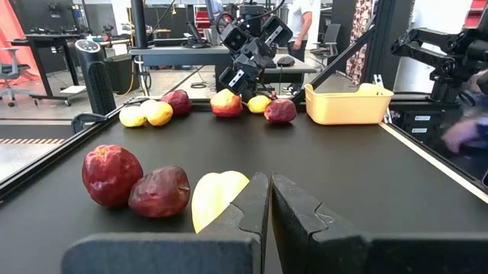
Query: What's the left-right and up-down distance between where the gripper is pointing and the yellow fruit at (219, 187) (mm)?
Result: 40 to the left and 88 down
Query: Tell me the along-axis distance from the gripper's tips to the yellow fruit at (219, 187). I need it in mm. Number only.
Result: 142
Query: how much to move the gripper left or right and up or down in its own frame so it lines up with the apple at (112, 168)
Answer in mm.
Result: 186 to the left and 90 down
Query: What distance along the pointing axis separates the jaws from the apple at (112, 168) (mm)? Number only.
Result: 192
